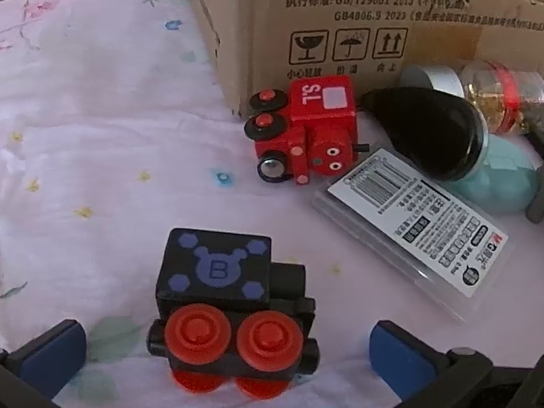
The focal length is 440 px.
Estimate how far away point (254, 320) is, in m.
0.12
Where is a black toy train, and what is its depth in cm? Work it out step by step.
Position in the image: (234, 310)
Edges: (158, 307), (312, 323)
Size in the image = sqrt((312 - 158)**2 + (323 - 307)**2) = 155 px
True size ~ 4.8 cm
Distance from the camera = focal length * true size / size in the image = 440 * 4.8 / 155 = 13.6 cm
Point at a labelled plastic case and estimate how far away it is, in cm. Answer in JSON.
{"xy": [441, 242], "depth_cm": 16.5}
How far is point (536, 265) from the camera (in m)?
0.17
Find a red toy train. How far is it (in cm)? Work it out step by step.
Position in the image: (302, 131)
Edges: (255, 143), (355, 117)
Size in the image = sqrt((355 - 255)**2 + (143 - 117)**2) = 103 px
True size ~ 4.5 cm
Distance from the camera = focal length * true size / size in the image = 440 * 4.5 / 103 = 19.2 cm
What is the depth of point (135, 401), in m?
0.13
